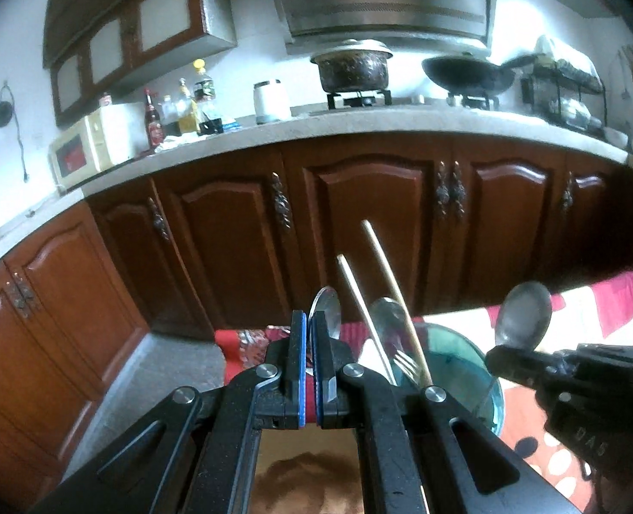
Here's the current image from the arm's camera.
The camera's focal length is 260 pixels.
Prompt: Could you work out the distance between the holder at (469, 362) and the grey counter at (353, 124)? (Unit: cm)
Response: ~49.2cm

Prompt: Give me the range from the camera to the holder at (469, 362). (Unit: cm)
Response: ~17.6cm

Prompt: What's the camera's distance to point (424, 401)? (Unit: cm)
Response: ~6.4cm

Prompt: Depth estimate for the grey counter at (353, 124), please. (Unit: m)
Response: ~0.504m

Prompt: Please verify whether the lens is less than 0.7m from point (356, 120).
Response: Yes

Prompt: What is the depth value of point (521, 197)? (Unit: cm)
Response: ~53.8cm

